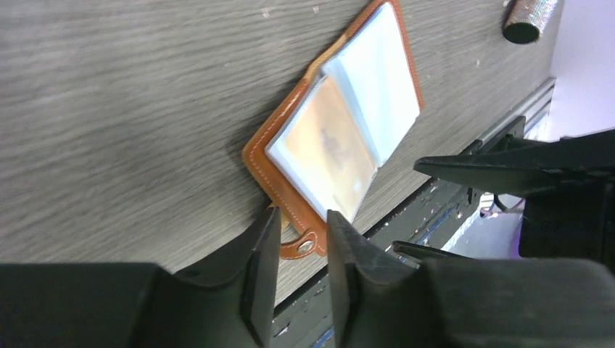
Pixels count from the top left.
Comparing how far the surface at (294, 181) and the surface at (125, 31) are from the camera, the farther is the surface at (294, 181).
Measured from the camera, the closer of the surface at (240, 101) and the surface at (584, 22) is the surface at (240, 101).
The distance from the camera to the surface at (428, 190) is 0.33 meters.
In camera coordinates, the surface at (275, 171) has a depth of 0.16 meters.
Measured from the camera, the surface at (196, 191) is 0.15 meters away.
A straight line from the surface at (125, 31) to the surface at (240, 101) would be 0.06 meters long.
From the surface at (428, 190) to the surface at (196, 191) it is 0.26 meters.
